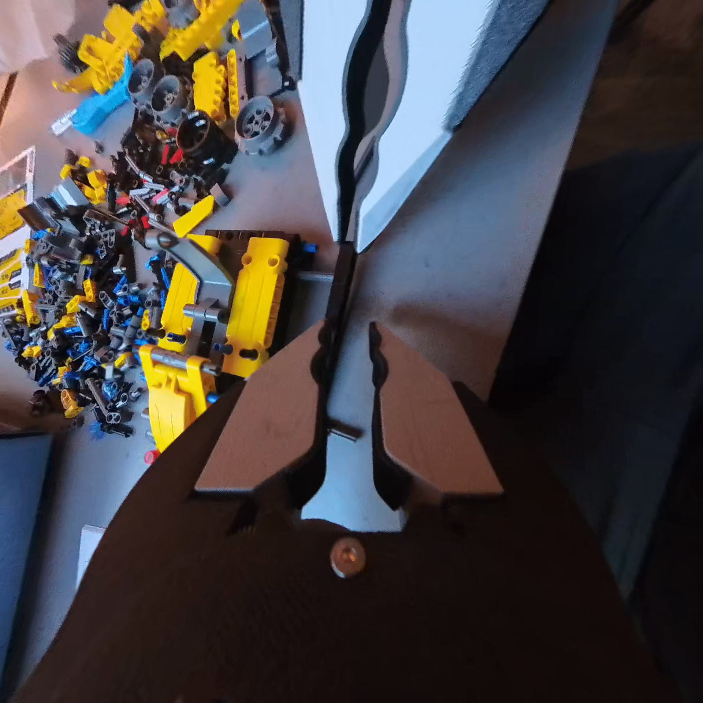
Which object, pixel x=4, y=198 or pixel x=131, y=54, has more distance to the camera?
Answer:
Pixel x=4, y=198.
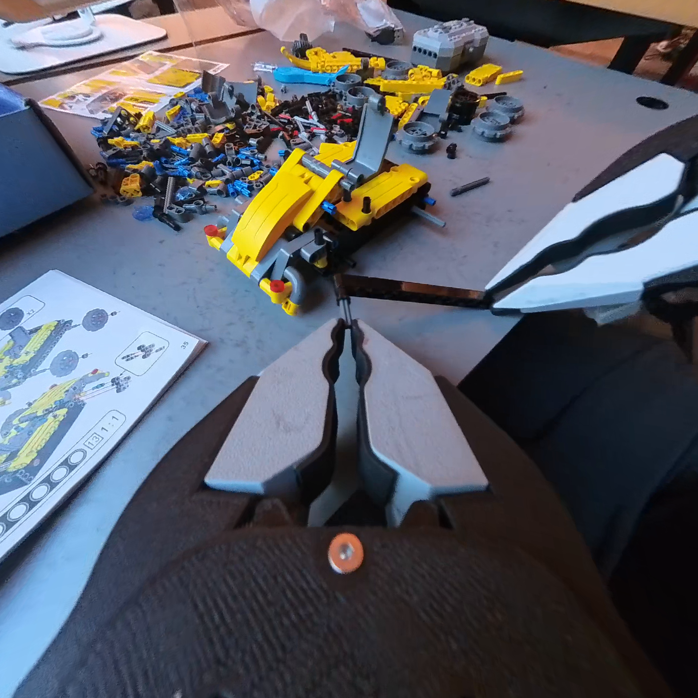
Which object, pixel x=654, y=653 or pixel x=181, y=501, has more distance to the camera?
Answer:
Pixel x=654, y=653.
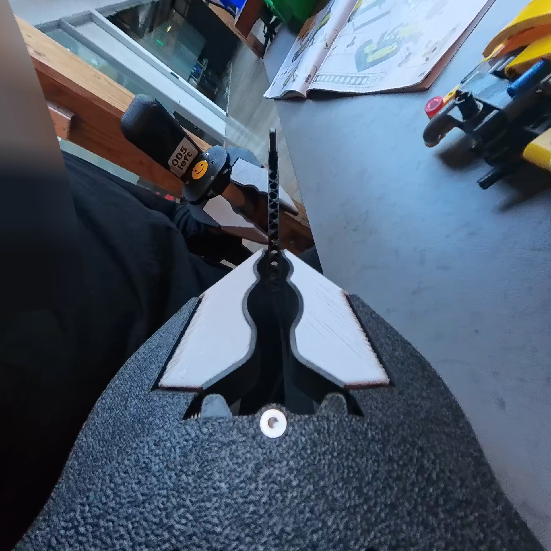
Which object, pixel x=289, y=50 or pixel x=372, y=108, has more distance to the camera?
Answer:
Pixel x=289, y=50.
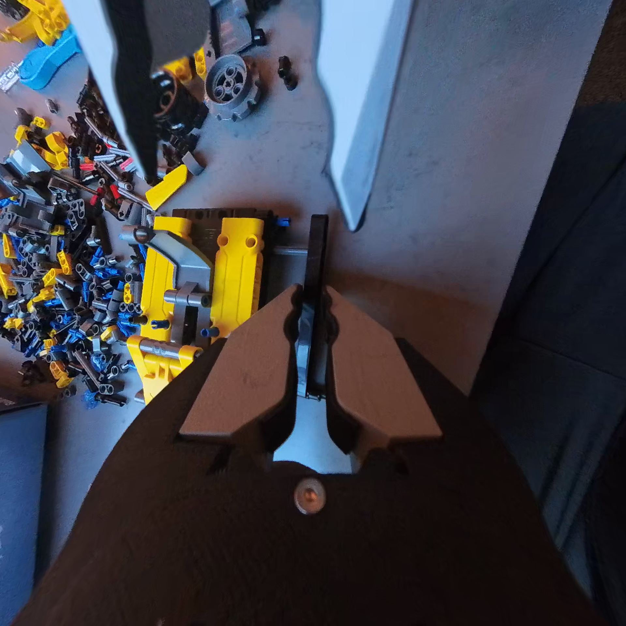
Which object, pixel x=435, y=99 or pixel x=172, y=49, has more distance to the camera?
Answer:
Pixel x=435, y=99.
